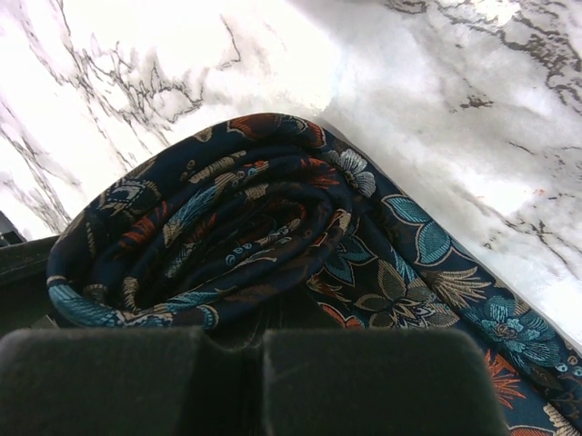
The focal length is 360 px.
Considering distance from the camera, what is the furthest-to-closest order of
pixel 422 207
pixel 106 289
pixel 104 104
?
pixel 104 104
pixel 422 207
pixel 106 289

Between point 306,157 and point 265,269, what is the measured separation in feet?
0.13

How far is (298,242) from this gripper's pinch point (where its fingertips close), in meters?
0.05

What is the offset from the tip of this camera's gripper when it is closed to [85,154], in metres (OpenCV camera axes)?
(-0.117, -0.058, 0.060)

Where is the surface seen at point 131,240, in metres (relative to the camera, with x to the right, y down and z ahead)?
(-0.035, 0.004, 0.076)

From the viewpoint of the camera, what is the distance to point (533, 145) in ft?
0.32

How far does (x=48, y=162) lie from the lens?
23.4 centimetres

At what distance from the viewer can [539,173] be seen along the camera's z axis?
0.322 ft

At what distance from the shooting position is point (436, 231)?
0.12 metres

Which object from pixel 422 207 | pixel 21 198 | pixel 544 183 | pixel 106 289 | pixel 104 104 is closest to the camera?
pixel 106 289

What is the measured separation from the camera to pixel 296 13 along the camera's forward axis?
0.382 ft

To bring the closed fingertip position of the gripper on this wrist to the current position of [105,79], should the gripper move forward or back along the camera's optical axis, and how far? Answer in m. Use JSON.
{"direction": "forward", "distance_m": 0.027}

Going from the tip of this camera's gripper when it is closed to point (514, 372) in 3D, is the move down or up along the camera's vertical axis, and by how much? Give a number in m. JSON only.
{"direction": "down", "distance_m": 0.030}

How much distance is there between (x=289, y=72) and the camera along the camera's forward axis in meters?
0.12

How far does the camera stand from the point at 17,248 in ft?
0.24

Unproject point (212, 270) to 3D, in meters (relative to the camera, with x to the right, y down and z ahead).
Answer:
(-0.020, 0.013, 0.090)

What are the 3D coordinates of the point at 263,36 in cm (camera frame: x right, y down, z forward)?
(-1.1, -6.5, 12.5)

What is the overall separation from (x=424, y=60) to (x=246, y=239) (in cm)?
7.3

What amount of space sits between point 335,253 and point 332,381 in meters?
0.10

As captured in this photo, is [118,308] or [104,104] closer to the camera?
[118,308]

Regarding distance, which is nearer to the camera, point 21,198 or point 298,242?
point 298,242

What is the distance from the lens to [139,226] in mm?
78

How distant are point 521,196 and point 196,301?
0.09 m

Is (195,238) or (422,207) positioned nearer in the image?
(195,238)

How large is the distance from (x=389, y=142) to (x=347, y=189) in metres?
0.02

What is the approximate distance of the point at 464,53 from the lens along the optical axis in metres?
0.10

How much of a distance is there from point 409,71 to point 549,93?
0.04 metres
